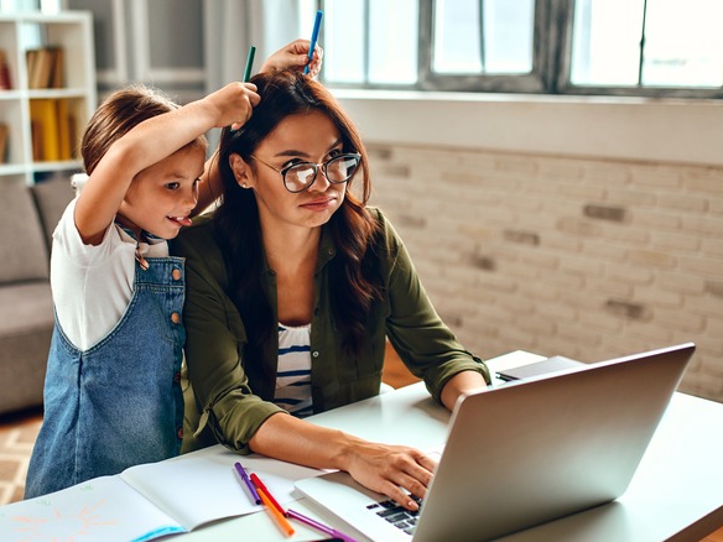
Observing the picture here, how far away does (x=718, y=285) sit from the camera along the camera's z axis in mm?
3020

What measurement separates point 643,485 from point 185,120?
2.82 feet

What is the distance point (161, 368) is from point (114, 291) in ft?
0.50

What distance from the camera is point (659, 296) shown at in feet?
10.4

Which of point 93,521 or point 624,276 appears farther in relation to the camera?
point 624,276

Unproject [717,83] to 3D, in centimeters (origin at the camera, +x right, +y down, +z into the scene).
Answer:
(122, -64, 313)

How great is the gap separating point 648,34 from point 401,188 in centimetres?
121

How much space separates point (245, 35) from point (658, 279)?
244cm

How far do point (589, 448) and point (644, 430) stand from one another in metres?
0.10

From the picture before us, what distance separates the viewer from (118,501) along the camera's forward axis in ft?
3.81

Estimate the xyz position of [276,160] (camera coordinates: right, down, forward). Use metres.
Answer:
(-0.15, -0.19, 1.54)

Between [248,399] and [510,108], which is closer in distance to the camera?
[248,399]

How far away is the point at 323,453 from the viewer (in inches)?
50.2

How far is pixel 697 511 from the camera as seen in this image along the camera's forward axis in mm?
1192

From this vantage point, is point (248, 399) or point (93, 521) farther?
point (248, 399)

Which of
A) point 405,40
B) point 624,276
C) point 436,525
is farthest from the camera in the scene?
point 405,40

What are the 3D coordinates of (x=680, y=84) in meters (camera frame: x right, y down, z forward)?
(1.13, -0.66, 3.23)

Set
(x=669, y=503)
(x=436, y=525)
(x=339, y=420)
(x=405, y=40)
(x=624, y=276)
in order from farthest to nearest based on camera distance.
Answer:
(x=405, y=40) → (x=624, y=276) → (x=339, y=420) → (x=669, y=503) → (x=436, y=525)

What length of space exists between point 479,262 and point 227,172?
2228 mm

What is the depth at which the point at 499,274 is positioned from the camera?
12.1 feet

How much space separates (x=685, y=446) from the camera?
4.62 feet

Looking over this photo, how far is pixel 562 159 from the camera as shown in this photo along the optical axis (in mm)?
3372

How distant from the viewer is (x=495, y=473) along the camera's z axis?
1.01 meters
